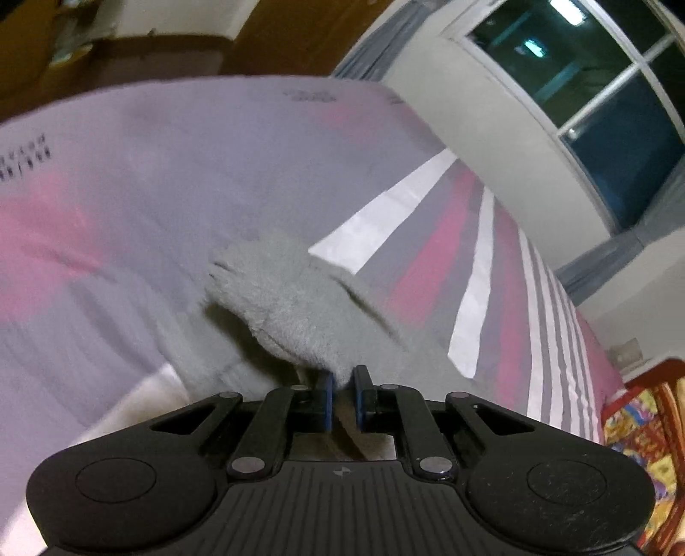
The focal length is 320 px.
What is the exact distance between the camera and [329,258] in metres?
0.309

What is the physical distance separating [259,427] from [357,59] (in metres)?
1.882

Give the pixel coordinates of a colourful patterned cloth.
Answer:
(647,436)

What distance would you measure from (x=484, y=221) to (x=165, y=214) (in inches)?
29.53

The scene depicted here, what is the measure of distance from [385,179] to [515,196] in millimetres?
1542

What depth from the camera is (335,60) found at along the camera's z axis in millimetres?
1526

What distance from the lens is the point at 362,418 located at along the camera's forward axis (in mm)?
101

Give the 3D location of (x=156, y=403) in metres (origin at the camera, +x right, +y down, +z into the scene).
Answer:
(-0.107, 0.060, 0.156)

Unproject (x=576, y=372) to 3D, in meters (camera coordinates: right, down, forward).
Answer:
(0.628, 0.195, 0.671)

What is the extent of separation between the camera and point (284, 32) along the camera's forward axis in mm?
1503

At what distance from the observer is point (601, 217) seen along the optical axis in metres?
1.441

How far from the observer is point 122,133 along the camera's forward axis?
218 mm

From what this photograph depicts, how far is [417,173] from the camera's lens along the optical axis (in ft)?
2.007

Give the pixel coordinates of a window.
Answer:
(600, 77)

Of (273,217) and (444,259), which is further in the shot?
(444,259)

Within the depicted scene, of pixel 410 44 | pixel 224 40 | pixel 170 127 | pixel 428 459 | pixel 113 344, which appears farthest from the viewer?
pixel 224 40

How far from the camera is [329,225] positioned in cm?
33.7

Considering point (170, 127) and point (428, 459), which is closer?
point (428, 459)

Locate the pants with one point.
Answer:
[296, 300]

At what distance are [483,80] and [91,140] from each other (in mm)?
1861
